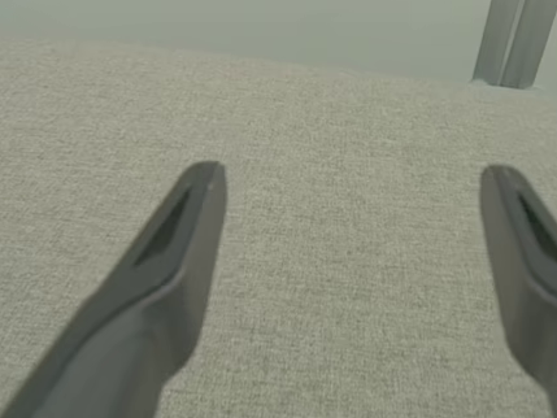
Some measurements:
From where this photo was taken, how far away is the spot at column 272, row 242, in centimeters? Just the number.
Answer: 28.5
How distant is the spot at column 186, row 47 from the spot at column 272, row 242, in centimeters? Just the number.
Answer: 54.4
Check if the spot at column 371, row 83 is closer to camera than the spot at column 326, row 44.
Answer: Yes.
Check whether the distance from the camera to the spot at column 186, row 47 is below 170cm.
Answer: Yes.
